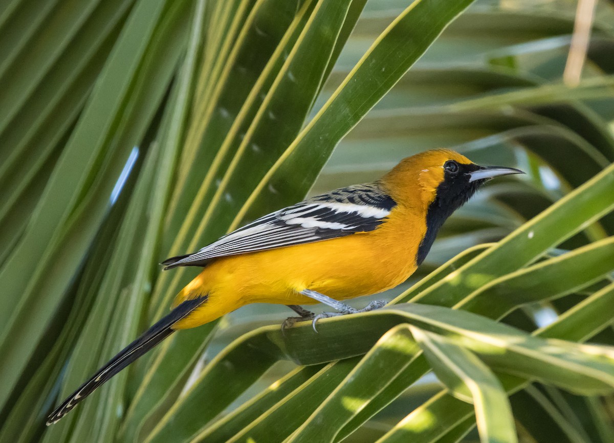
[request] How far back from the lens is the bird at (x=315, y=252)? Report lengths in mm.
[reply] Roughly 317 mm.
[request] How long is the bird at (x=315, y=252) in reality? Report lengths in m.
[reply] Looks like 0.185 m.
